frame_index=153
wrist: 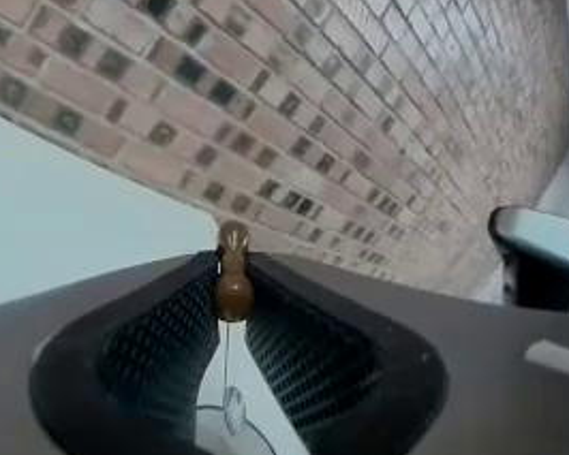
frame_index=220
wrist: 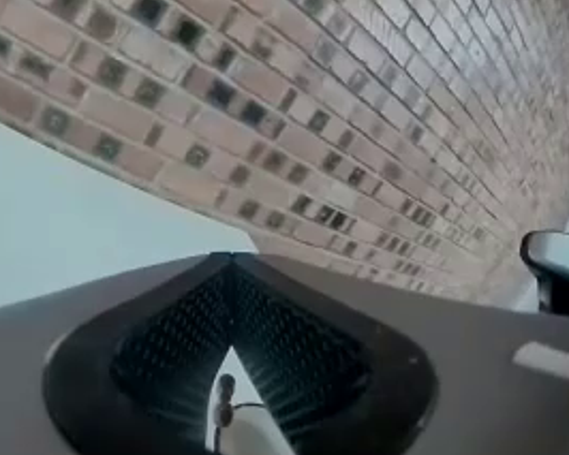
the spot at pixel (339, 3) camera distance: 52.1 cm
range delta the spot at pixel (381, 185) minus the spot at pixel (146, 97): 40.3 cm
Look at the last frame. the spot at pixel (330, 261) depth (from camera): 94.5 cm
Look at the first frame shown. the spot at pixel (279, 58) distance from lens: 54.4 cm
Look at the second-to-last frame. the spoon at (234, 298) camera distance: 10.7 cm
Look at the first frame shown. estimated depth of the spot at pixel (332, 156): 78.6 cm
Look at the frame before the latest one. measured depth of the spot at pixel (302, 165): 75.0 cm
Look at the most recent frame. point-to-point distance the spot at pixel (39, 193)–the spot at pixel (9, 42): 24.1 cm
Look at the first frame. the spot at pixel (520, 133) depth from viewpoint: 149.5 cm
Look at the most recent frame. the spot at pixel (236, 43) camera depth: 48.1 cm
